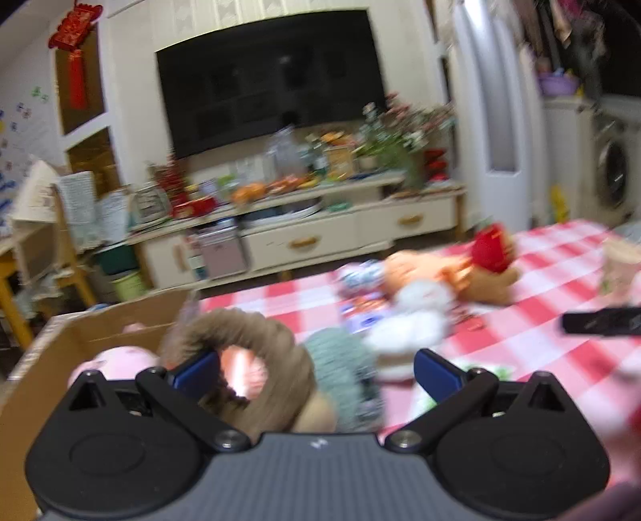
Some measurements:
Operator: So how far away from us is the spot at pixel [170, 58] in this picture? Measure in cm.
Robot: About 108.9 centimetres
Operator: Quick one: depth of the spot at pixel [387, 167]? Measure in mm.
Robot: About 1403 millimetres
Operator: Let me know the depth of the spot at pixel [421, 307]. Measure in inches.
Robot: About 11.7 inches
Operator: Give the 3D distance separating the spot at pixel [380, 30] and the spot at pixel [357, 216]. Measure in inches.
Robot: About 43.7 inches
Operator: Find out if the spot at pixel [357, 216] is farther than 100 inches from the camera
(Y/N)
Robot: N
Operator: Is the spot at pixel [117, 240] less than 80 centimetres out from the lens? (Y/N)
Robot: N
